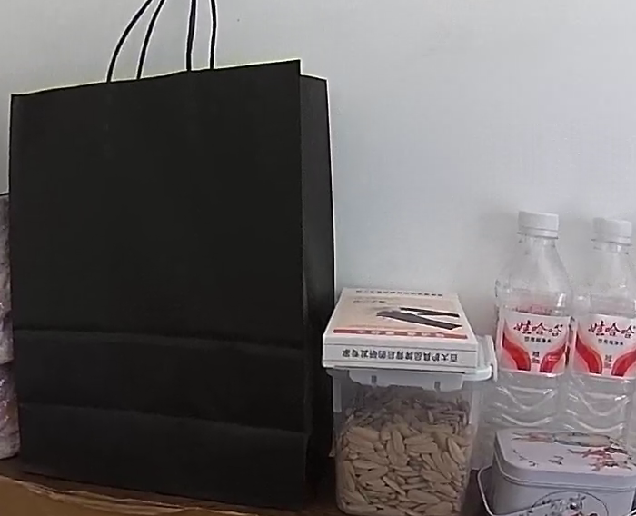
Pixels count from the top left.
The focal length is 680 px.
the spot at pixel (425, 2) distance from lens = 21.3 in
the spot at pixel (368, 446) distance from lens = 18.2 in
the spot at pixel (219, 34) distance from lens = 22.6 in
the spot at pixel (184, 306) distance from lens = 19.3 in
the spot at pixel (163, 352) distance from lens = 19.6 in
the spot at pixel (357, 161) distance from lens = 22.3 in
